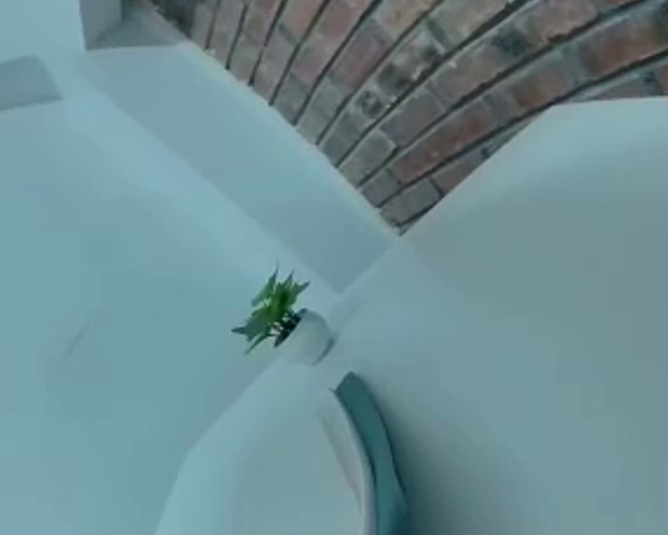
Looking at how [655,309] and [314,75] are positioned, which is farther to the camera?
[314,75]

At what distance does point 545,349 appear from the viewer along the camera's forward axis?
146mm

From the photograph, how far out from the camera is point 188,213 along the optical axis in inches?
30.47

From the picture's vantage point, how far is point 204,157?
678mm

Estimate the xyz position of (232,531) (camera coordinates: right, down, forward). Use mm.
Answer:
(-95, 217, 241)

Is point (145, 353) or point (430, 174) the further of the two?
point (145, 353)

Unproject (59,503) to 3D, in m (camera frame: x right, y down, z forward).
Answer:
(-0.584, 0.427, 0.521)

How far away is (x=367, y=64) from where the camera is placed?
21.04 inches

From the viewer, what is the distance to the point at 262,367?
74.8 cm

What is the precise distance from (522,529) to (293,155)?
2.433 feet

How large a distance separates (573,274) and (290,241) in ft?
1.904

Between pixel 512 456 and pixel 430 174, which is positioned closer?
pixel 512 456

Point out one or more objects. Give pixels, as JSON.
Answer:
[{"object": "thin dark cover", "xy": [370, 466]}]

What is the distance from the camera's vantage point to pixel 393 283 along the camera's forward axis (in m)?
0.360

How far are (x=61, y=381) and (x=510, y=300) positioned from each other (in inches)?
31.06

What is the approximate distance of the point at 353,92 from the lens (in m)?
0.590

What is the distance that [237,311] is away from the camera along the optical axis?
0.761 m

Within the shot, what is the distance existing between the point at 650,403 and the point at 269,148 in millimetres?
737
